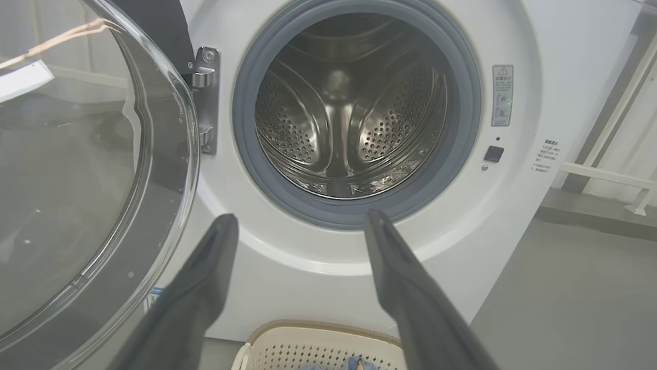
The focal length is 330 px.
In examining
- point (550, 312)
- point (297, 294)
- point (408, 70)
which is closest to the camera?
point (297, 294)

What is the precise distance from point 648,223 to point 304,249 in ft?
5.668

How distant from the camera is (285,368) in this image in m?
0.563

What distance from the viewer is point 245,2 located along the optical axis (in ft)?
1.239

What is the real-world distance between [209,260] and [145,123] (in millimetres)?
258

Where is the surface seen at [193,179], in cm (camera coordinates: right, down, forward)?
(-12.1, -0.5, 28.4)

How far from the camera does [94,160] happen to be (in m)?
0.279

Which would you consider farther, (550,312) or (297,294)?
(550,312)

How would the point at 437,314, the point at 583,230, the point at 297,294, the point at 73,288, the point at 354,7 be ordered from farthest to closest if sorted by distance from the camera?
the point at 583,230
the point at 297,294
the point at 354,7
the point at 73,288
the point at 437,314

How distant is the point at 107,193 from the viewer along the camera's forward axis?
29.6 cm

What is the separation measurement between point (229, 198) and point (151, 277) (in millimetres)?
219

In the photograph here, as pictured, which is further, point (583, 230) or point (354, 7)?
point (583, 230)

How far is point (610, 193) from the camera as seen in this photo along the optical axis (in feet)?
5.302

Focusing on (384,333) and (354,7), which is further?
(384,333)

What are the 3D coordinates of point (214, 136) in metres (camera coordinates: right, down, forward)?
(-0.158, -0.066, 0.442)

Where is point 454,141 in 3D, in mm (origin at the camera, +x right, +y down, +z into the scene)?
(175, -61, 470)

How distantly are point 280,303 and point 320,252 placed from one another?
0.118m

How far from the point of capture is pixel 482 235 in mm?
522

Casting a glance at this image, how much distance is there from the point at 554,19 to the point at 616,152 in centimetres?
151.3

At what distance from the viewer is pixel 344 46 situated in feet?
2.340

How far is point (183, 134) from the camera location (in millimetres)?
270

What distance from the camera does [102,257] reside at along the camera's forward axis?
30.3 centimetres

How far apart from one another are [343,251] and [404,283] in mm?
477
